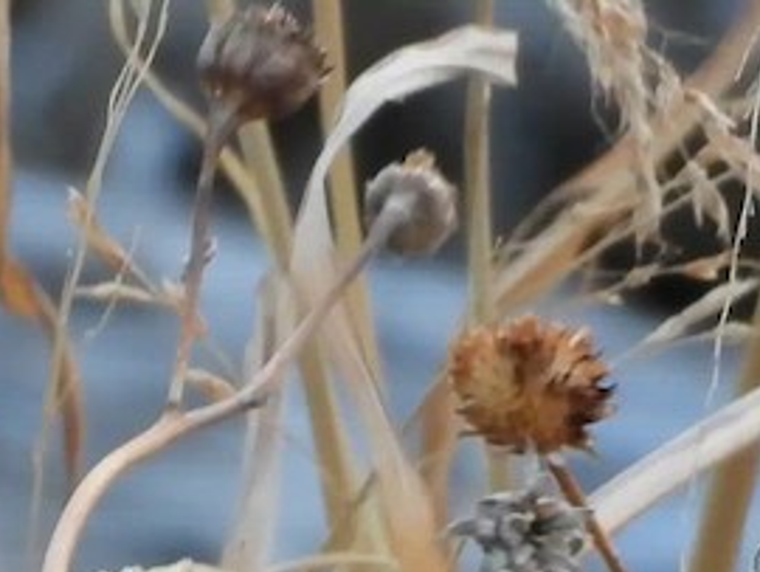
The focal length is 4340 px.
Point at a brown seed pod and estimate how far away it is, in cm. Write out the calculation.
Pixel: (530, 384)
Endpoints: (448, 367), (612, 407)
Apparent size = √((612 - 448)² + (407 - 367)²) = 169 px
Real size ≈ 2.3 cm
Distance from the camera = focal length · real size / apparent size = 4340 · 2.3 / 169 = 59.1 cm
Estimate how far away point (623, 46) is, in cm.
68.9
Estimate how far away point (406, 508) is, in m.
0.809
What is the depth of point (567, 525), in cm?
58.9
